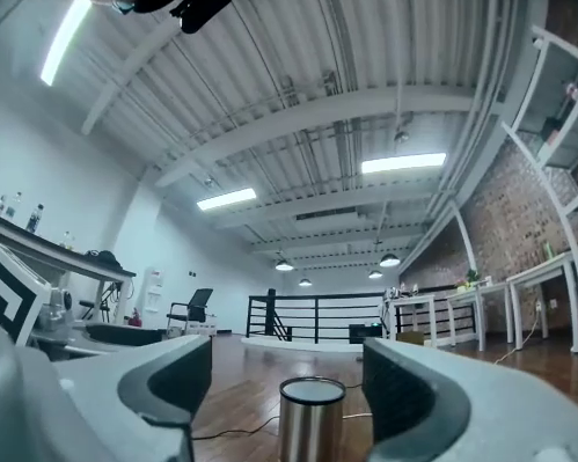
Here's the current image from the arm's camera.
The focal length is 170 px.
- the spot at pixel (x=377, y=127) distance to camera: 2174mm
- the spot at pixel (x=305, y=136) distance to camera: 2414mm
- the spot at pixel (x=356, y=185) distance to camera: 3275mm
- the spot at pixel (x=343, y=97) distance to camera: 1773mm
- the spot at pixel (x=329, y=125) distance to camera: 2238mm
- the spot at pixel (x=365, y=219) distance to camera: 3761mm
